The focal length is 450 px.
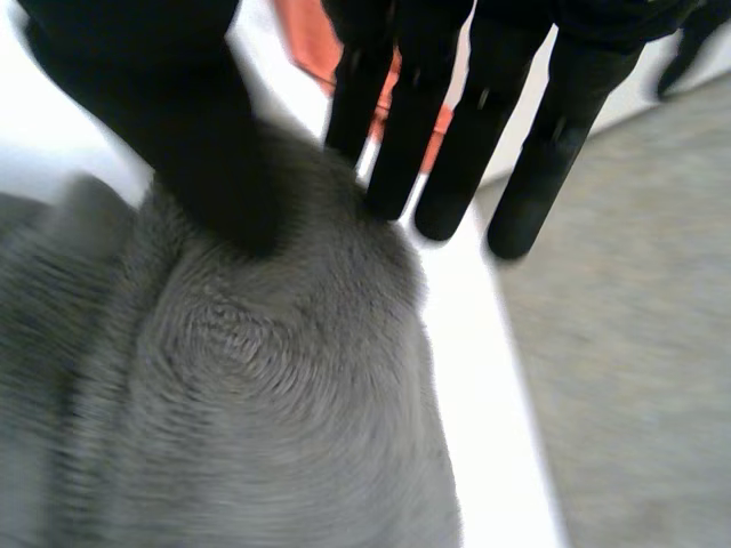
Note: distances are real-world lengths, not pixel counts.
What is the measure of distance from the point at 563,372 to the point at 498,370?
0.140 metres

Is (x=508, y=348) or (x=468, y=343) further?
(x=508, y=348)

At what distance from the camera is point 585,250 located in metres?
0.723

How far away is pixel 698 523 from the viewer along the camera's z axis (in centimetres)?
50.4

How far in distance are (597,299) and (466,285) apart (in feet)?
0.770

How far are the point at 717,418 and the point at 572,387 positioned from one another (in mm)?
165

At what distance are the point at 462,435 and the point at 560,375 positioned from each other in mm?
337

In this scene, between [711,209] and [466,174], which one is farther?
[711,209]

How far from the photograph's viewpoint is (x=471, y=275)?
642mm

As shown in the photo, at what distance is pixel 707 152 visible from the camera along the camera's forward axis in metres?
0.682

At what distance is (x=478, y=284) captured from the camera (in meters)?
0.661

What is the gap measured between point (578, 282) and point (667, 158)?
0.816ft

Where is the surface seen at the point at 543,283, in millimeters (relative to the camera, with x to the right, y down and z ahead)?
(299, 22, 739)

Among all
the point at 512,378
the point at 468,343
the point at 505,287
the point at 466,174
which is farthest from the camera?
the point at 505,287

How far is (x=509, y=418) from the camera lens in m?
0.545

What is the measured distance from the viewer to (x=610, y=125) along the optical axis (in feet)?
2.583

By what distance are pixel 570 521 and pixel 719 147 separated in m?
0.586

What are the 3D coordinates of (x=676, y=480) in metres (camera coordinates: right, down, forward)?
(0.375, 0.250, 0.530)

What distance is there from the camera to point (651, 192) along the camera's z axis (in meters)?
0.705

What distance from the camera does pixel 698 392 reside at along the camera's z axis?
557 millimetres

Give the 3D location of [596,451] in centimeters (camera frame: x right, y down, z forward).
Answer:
(31.1, 24.0, 58.9)

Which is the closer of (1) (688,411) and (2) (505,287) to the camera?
(1) (688,411)

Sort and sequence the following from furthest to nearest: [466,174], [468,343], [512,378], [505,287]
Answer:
1. [505,287]
2. [512,378]
3. [468,343]
4. [466,174]
